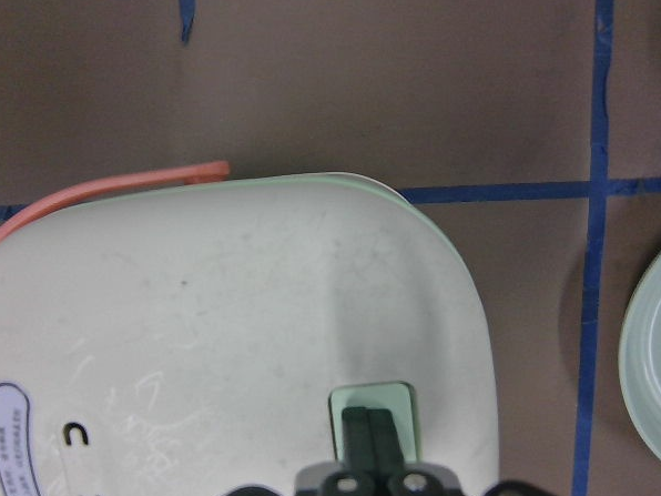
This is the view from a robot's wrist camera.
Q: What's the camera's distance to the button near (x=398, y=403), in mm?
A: 152 millimeters
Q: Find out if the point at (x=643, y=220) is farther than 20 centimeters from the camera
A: yes
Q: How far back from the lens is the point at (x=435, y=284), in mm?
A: 152 millimeters
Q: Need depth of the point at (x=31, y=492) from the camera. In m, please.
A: 0.167 meters
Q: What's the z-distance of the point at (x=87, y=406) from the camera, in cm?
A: 15.9 centimeters
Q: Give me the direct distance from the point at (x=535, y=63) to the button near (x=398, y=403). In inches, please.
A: 9.3 inches
